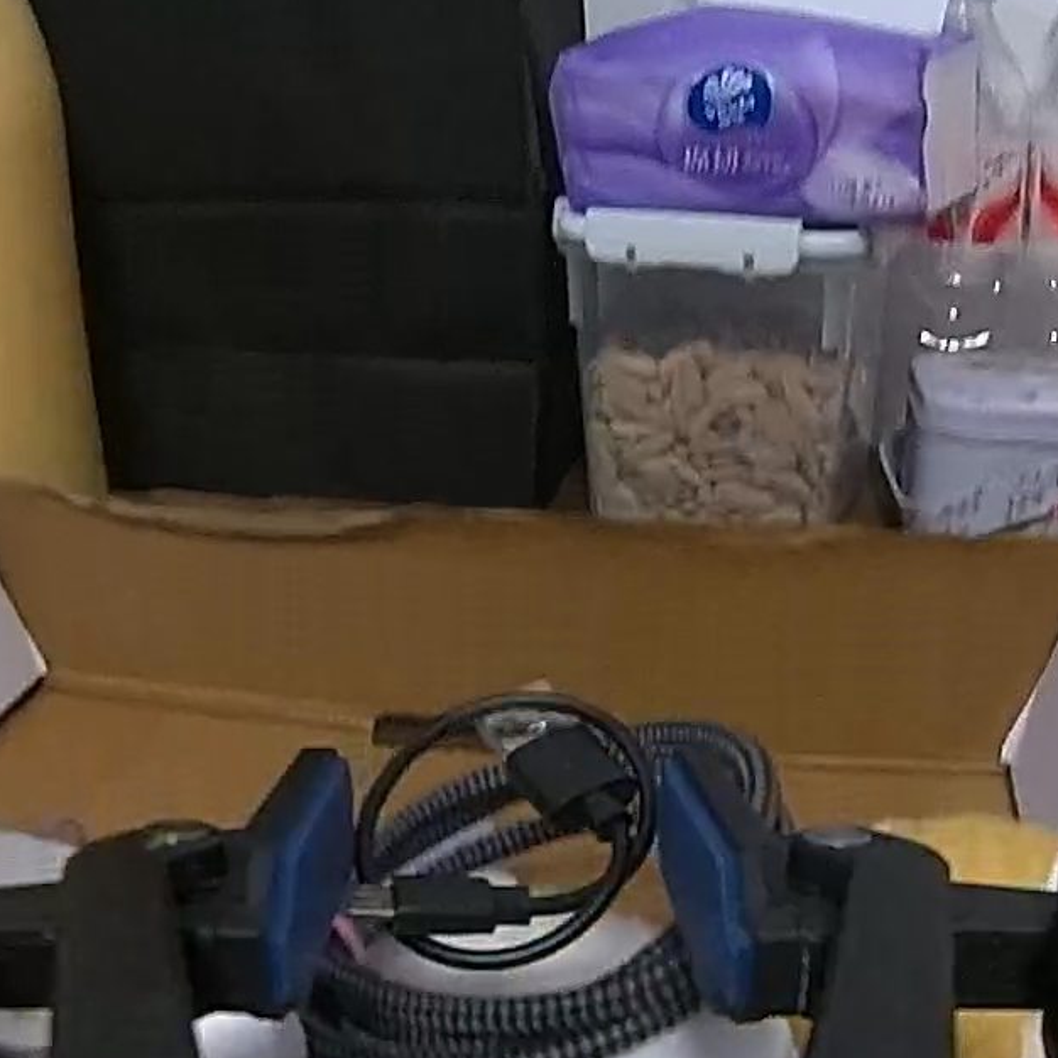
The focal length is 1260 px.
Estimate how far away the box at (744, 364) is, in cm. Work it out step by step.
Physical size: about 11.0 cm
Edges: (580, 359), (874, 369)
Size in the image = sqrt((874 - 580)^2 + (369 - 359)^2) = 294 px
Depth = focal length * physical size / size in the image = 1260 * 11.0 / 294 = 47.1 cm
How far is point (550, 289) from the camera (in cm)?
47.9
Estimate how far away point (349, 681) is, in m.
0.353
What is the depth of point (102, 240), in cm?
52.1
